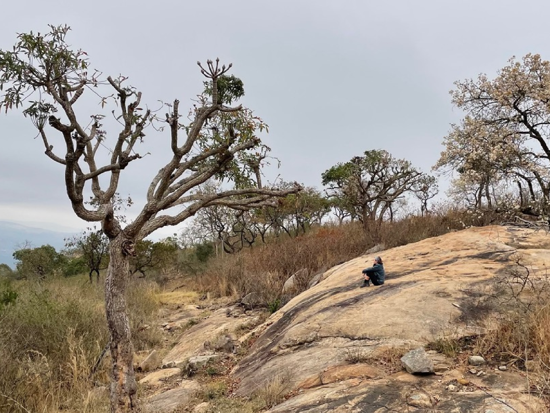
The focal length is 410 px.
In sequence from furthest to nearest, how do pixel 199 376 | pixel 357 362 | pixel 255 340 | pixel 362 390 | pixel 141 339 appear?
pixel 141 339 > pixel 255 340 > pixel 199 376 > pixel 357 362 > pixel 362 390

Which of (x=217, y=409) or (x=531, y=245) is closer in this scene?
(x=217, y=409)

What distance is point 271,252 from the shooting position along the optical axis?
1451 centimetres

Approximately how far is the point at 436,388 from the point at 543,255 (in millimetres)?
5221

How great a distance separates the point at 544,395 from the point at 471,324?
227cm

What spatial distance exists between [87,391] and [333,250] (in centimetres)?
908

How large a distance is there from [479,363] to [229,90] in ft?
18.5

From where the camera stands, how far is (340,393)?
3917mm

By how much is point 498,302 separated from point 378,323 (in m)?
1.64

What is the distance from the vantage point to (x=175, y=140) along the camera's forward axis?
5.10m

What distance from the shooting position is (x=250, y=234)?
27.9 meters

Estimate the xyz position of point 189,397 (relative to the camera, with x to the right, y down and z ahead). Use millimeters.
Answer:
(-1126, 2531, 5397)

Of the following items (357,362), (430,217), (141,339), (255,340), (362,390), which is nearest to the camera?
(362,390)

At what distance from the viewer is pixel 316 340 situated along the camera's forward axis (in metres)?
5.70

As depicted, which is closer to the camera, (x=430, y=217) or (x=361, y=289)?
(x=361, y=289)

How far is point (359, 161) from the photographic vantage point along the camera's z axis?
61.7 ft

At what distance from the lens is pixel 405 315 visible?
18.2 ft

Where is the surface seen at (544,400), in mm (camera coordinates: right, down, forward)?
(1936, 1389, 2868)

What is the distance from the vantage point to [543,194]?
517cm

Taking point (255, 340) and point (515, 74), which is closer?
point (515, 74)

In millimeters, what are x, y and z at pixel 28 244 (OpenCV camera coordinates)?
(-15422, 2389, 25766)

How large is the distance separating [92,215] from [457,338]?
4451mm

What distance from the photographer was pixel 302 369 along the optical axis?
195 inches
